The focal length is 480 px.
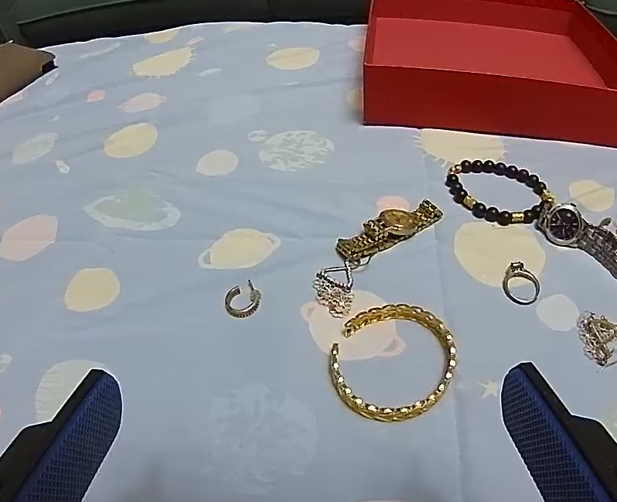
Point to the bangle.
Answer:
[393, 364]

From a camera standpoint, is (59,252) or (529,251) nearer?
(529,251)

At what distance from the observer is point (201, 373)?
21.4 centimetres

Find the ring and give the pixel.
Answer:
[521,285]

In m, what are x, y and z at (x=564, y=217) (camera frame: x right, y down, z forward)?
(0.148, -0.019, 0.250)

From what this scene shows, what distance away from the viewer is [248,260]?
0.260 meters

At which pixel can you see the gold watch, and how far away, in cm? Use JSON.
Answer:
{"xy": [390, 229], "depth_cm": 26.1}

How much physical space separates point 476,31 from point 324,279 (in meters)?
0.378

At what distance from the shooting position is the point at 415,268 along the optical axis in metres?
0.248

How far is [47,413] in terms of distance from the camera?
0.199 meters

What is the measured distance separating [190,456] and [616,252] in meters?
0.249

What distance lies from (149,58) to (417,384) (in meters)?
0.426

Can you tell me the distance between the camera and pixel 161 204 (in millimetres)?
298

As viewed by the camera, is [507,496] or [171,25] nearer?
[507,496]

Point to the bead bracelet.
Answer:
(498, 186)

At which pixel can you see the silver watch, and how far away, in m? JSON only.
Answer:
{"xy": [594, 240], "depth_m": 0.245}

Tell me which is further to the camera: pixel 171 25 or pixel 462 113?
pixel 171 25

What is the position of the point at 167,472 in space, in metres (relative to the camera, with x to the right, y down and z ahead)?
(-0.059, 0.093, 0.180)

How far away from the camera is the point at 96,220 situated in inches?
11.49

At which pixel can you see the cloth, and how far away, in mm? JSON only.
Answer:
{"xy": [18, 217], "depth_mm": 302}

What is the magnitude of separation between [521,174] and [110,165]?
29.2 cm

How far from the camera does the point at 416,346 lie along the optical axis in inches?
8.49

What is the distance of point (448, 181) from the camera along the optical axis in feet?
0.955
